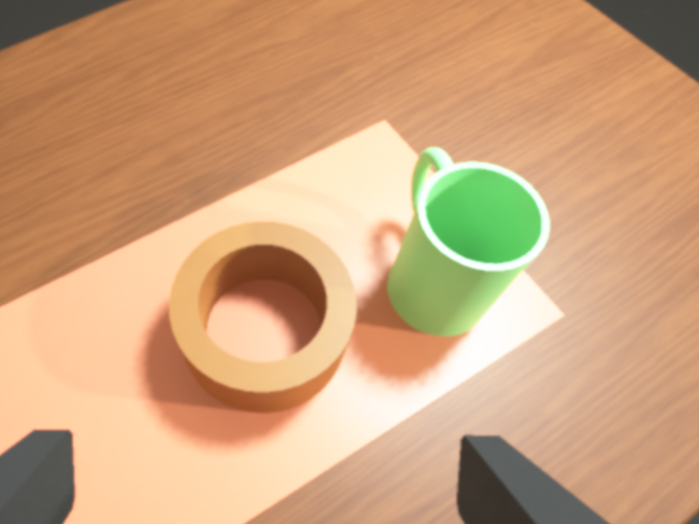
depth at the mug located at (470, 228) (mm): 377
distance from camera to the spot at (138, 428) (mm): 320
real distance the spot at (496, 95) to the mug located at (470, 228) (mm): 169
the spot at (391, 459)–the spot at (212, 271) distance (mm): 156
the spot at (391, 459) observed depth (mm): 334
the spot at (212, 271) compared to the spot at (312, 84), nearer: spot at (212, 271)
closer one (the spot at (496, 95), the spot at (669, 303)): spot at (669, 303)
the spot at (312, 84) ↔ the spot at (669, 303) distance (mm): 312
